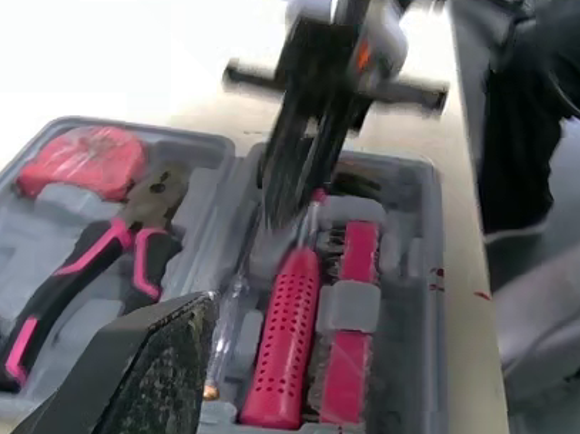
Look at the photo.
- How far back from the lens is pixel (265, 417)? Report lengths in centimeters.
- About 21.8 centimeters from the camera.
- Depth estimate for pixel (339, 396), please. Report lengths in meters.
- Approximately 0.223 meters.
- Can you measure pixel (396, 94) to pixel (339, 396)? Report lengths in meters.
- It's about 0.138 meters.
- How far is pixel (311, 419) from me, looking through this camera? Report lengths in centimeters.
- I'd estimate 22.1 centimeters.
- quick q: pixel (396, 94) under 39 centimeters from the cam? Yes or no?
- Yes
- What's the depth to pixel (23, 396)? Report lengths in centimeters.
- Estimated at 23.8 centimeters.
